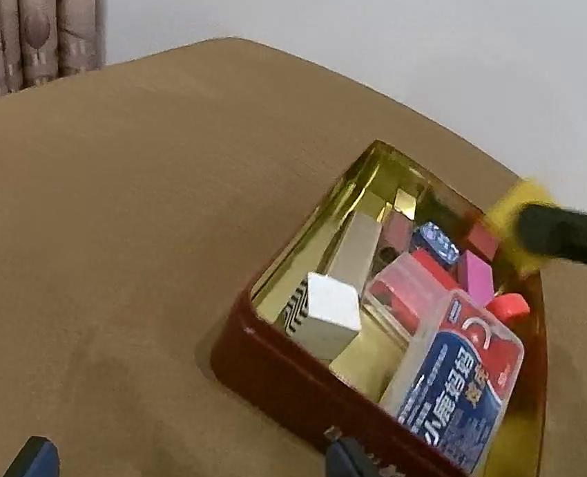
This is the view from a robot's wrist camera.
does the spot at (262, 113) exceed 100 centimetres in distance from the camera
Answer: nope
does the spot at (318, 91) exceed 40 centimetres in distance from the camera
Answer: yep
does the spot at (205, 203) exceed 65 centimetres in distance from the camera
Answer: nope
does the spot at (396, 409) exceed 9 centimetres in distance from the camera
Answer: yep
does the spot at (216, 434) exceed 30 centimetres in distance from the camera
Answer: nope
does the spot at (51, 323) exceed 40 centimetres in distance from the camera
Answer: nope
